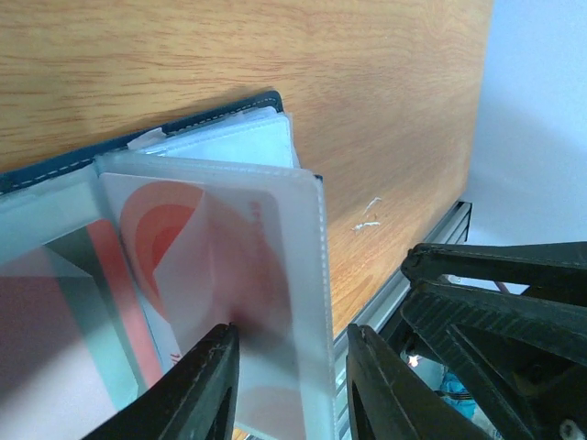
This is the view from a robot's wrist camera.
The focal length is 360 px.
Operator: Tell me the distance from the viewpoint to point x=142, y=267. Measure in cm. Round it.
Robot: Approximately 10 centimeters.
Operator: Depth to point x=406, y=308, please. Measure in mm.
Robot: That's 120 millimeters.
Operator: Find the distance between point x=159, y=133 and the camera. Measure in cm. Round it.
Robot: 10 centimeters from the camera.
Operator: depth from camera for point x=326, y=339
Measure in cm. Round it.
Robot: Estimated at 8 centimeters.
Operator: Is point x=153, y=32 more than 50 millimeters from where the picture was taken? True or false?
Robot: true
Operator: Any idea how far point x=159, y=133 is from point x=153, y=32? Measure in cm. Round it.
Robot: ~3 centimeters
